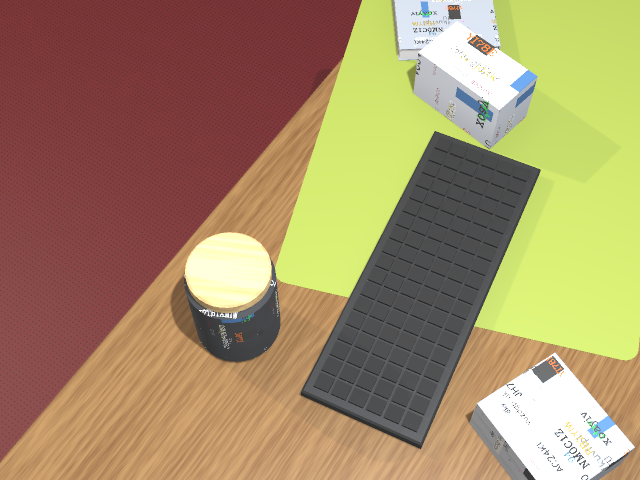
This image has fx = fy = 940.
Operator: Kindly provide the distance between the keyboard located at (422, 289) and the box located at (473, 84). Give it in inches. Reply in plain English.
Robot: Just about 9.6 in.
Operator: Estimate how far from the lens the jar located at (233, 296) is. Give it in inches. Reply in plain English.
Robot: The depth is 34.1 in.
Operator: what depth is the spot at (463, 115) at
Give it in inches. Reply in plain English.
Robot: I'd say 43.1 in.
Operator: How far do you reckon the spot at (610, 91) is from the spot at (635, 389) (inches)? Reply in plain English.
Robot: About 15.2 in.
